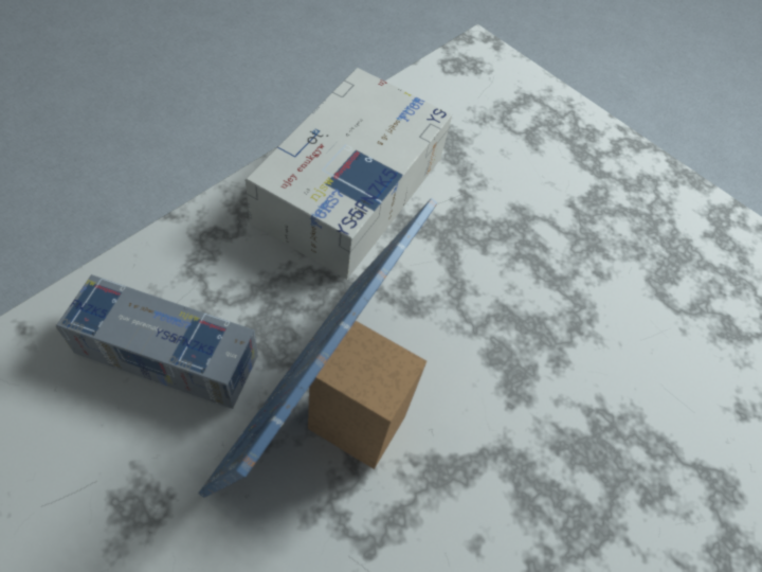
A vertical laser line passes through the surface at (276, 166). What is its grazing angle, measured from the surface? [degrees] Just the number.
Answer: 90
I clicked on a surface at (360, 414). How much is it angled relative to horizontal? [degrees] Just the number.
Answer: 90
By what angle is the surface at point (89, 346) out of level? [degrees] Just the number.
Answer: 90
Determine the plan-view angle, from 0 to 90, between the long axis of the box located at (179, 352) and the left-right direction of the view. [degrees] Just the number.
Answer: 18
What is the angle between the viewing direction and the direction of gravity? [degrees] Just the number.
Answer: 32
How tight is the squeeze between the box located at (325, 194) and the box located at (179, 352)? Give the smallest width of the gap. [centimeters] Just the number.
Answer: 8.5
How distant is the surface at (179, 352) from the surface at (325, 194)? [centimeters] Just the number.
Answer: 14.5
